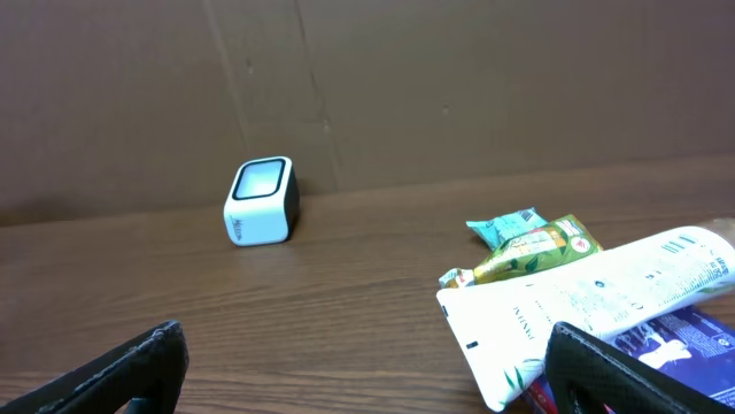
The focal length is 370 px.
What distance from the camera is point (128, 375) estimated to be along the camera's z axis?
0.240 feet

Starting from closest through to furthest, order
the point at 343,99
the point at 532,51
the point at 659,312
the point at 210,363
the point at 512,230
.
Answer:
the point at 659,312 < the point at 210,363 < the point at 512,230 < the point at 532,51 < the point at 343,99

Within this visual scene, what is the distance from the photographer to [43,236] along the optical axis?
0.72 metres

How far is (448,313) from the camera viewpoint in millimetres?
243

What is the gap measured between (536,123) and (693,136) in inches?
8.49

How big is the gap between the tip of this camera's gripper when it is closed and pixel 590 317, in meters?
0.19

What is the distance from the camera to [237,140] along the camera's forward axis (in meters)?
0.65

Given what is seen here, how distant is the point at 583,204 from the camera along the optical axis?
0.47 meters

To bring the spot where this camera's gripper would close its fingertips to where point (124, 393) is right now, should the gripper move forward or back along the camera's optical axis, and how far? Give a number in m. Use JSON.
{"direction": "back", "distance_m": 0.023}

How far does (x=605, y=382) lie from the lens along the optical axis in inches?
2.82

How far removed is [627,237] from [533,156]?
0.21 meters

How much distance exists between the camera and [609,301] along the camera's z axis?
0.23 metres

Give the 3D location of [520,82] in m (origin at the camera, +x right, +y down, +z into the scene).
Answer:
(0.227, -0.178, 0.537)

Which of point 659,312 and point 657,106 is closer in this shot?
point 659,312

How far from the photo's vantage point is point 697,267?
0.761 ft

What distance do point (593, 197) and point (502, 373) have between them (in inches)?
14.38

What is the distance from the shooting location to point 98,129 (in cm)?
68.4

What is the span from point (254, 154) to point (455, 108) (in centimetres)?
34.9

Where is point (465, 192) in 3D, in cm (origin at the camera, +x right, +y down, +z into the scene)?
(15.3, -1.9, 56.2)

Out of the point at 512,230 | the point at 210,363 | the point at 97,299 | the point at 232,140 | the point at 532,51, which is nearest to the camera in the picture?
the point at 210,363

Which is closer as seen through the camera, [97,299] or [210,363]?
[210,363]

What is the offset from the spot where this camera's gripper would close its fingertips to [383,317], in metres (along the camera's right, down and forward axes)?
(0.018, 0.073, 0.261)

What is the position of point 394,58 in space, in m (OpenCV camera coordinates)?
(0.045, -0.218, 0.551)

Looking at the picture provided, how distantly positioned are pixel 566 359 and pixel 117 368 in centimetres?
9.5

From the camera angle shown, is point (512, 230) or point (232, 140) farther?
point (232, 140)

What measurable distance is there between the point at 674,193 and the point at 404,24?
0.41 metres

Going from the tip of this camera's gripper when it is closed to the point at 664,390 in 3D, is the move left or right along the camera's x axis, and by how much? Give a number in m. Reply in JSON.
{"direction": "right", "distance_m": 0.049}
